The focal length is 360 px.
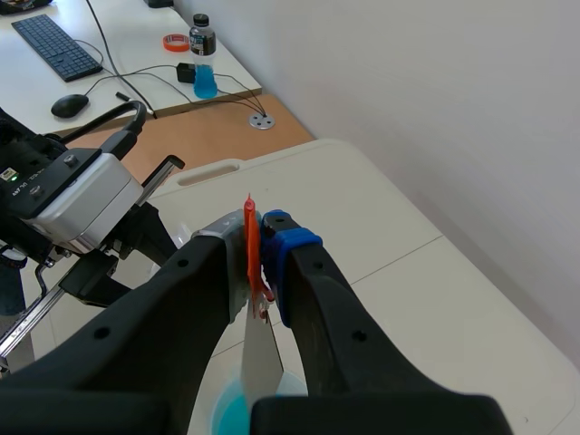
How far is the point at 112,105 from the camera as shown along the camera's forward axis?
0.961 meters

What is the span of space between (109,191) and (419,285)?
423 mm

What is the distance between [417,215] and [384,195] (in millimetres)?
61

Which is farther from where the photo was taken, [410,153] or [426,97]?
[410,153]

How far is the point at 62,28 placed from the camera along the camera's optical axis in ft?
3.836

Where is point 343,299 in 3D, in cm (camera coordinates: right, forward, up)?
(1.0, 7.6, -1.8)

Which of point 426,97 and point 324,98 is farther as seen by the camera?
point 324,98

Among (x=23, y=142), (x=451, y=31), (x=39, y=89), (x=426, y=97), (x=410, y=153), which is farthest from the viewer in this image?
(x=39, y=89)

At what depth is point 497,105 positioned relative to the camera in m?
0.552

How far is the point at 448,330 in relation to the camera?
0.455 meters

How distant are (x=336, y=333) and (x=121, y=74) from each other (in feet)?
3.939

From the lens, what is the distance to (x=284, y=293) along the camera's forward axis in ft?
0.346

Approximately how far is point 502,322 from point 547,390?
87mm

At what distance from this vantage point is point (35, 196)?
181mm

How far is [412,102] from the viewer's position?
0.683 meters

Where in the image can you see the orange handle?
[249, 245]

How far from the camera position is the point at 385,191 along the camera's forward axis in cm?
59.7

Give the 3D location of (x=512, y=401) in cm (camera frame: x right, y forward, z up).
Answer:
(25.4, 40.8, -21.8)
